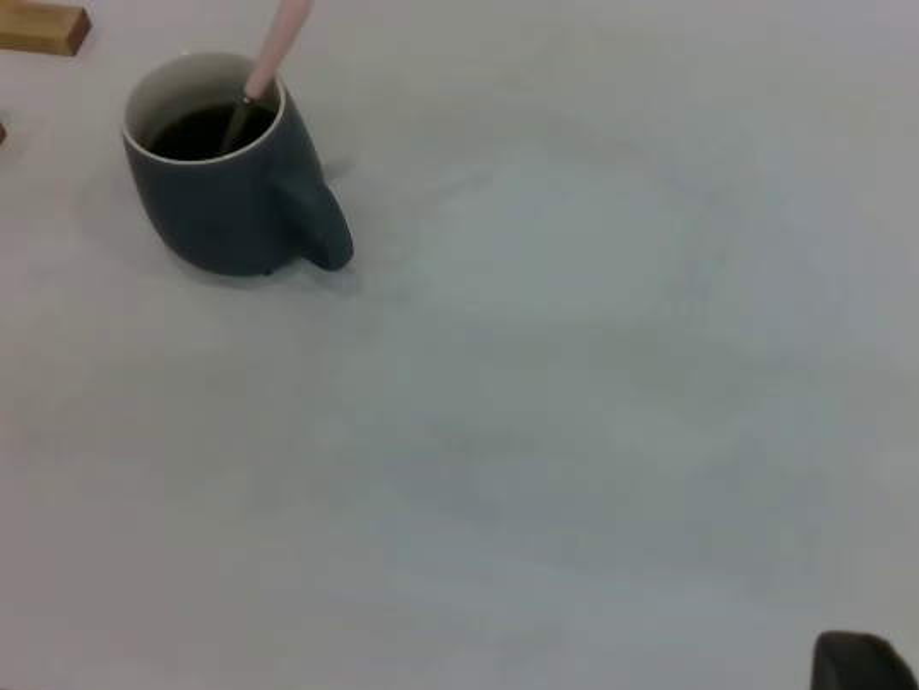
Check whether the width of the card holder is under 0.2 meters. I don't see the card holder anywhere in the frame.
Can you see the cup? Yes
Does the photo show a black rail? No
